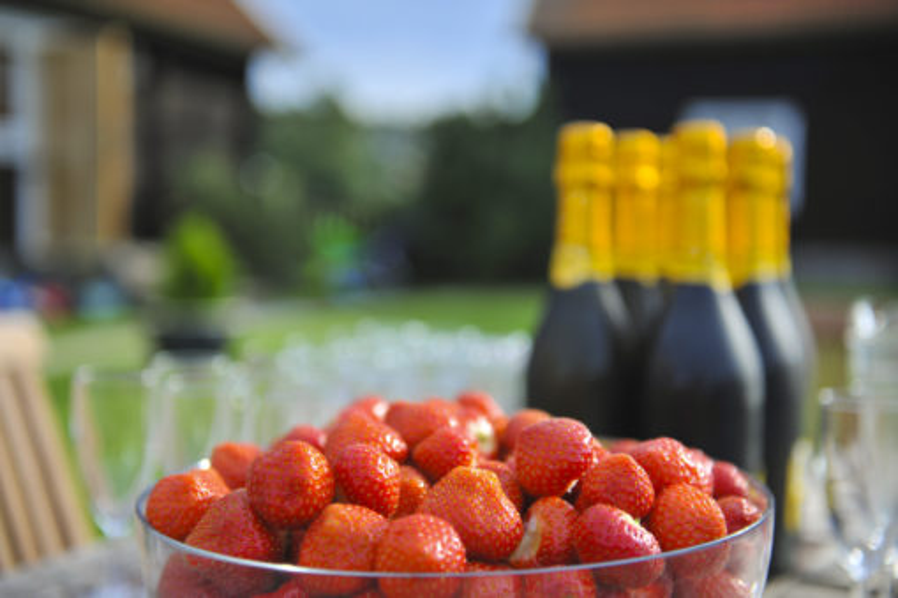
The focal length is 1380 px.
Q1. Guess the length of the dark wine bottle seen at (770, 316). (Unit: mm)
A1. Roughly 272 mm.

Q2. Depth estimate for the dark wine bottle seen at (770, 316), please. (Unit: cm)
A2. Roughly 87.3 cm.

